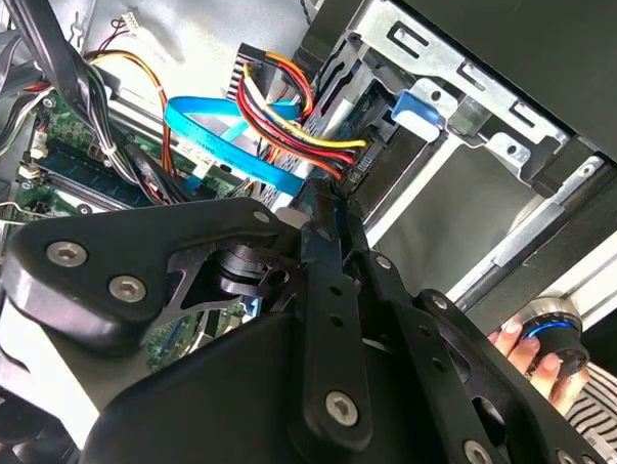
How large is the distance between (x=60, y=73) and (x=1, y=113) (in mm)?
161

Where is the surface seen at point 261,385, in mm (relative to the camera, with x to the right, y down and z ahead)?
(-8, 26, 68)

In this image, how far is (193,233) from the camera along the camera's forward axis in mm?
91

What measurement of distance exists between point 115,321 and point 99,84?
189 millimetres

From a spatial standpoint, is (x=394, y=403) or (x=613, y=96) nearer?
(x=394, y=403)

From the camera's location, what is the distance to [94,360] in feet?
0.213

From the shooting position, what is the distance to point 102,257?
72mm

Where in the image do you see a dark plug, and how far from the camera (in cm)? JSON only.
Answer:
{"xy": [361, 171], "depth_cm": 14.8}

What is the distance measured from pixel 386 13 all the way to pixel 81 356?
10.9cm

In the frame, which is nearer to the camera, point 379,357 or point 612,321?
point 379,357

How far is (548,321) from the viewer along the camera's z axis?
388mm

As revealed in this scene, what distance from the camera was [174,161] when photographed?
25.8 cm

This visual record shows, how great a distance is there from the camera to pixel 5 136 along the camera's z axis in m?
0.279

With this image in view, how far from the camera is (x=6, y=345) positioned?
2.81 inches

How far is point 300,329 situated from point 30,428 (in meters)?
0.340

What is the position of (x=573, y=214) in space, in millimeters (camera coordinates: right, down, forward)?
(94, -6, 144)

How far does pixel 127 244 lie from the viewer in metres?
0.078

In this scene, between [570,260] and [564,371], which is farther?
[564,371]
